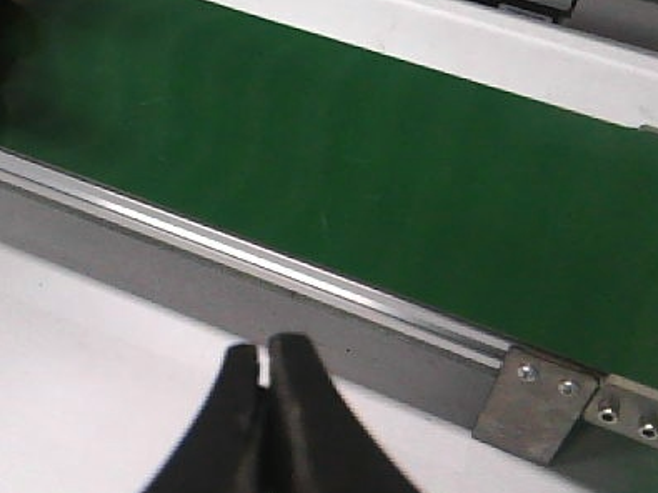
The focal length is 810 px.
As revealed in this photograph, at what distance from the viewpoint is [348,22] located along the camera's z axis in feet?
1.695

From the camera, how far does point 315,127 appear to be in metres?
0.364

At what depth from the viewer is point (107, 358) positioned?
14.57 inches

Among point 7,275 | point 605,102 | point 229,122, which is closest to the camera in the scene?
point 229,122

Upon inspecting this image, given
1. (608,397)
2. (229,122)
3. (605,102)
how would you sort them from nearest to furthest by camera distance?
(608,397)
(229,122)
(605,102)

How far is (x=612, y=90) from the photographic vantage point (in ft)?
1.637

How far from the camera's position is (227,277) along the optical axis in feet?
1.178

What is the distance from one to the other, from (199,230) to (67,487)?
0.380 ft

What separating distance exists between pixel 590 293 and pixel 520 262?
0.028 m

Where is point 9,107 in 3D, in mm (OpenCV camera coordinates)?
(-144, -62, 356)

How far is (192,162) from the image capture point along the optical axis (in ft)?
1.137

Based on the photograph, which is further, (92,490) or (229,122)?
(229,122)

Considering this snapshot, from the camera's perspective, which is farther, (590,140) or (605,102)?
(605,102)

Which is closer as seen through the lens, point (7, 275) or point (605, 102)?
point (7, 275)

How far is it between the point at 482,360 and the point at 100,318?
176 millimetres

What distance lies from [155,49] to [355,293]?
161mm

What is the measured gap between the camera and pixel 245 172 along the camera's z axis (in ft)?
1.133

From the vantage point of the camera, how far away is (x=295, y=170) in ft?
1.143

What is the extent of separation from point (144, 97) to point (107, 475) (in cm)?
16.4

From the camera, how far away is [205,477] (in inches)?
3.15

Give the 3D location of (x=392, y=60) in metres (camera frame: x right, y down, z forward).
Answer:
(0.031, -0.091, 0.395)

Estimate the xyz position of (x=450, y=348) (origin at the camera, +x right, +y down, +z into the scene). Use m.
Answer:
(0.047, 0.039, 0.324)

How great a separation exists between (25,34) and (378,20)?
0.230 metres
